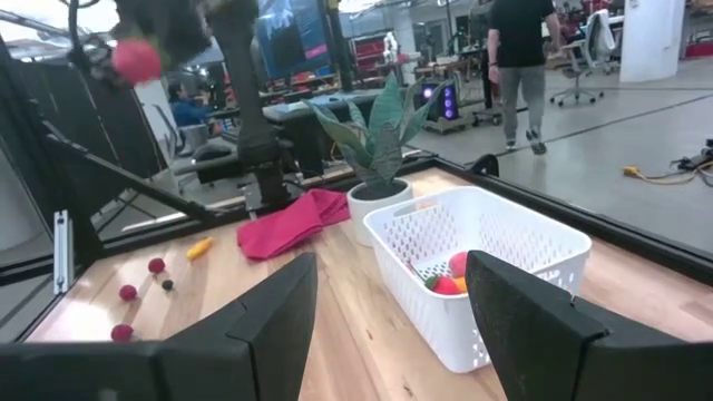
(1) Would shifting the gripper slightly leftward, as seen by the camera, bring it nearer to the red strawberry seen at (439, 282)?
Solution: No
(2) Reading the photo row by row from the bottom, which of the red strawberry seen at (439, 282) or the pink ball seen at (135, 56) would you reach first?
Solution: The red strawberry
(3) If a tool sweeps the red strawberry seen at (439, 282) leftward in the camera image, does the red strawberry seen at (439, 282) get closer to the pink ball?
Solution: Yes
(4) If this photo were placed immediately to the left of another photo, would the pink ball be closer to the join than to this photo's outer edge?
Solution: No
